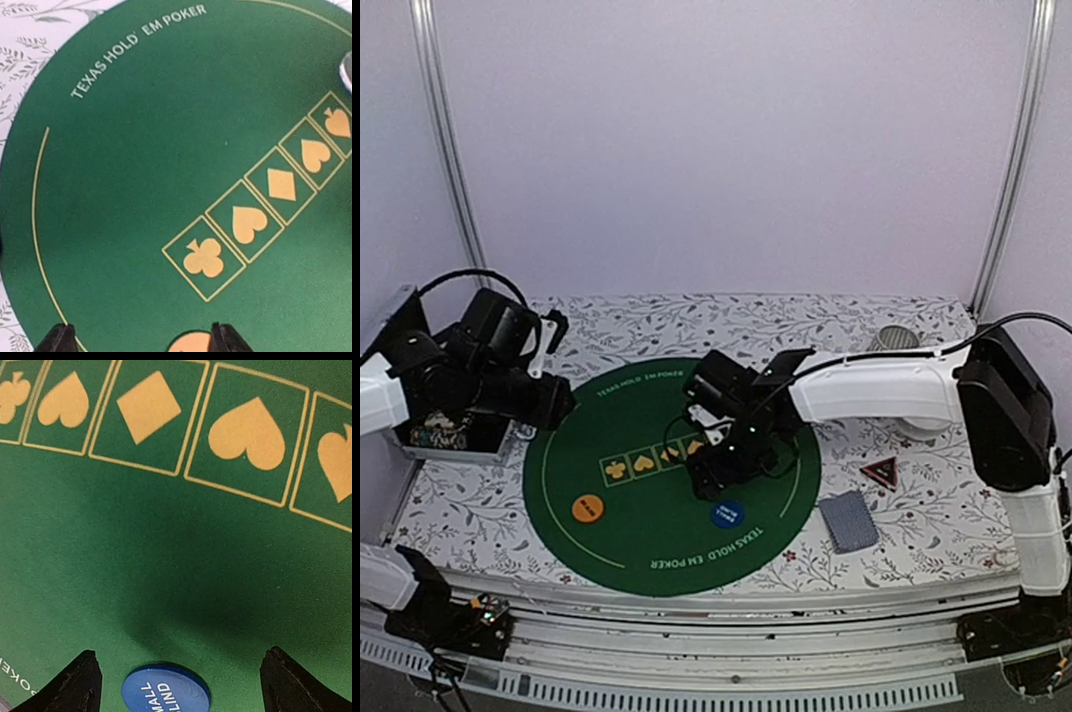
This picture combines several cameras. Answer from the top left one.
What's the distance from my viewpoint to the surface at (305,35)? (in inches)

12.8

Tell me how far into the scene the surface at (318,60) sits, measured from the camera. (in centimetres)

31.7

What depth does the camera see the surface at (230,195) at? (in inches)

10.8

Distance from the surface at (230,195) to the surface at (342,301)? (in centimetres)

13.9

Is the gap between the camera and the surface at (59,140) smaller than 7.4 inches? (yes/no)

no

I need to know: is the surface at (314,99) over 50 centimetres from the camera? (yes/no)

no

